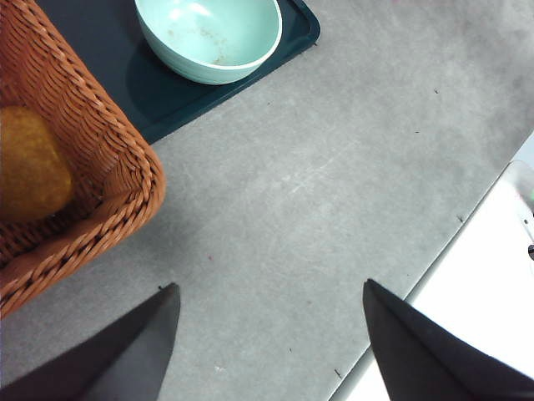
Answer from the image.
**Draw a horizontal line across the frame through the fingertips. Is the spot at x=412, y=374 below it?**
Yes

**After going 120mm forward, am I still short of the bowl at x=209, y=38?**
Yes

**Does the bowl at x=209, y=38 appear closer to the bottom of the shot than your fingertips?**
No

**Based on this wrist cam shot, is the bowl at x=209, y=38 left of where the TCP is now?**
Yes

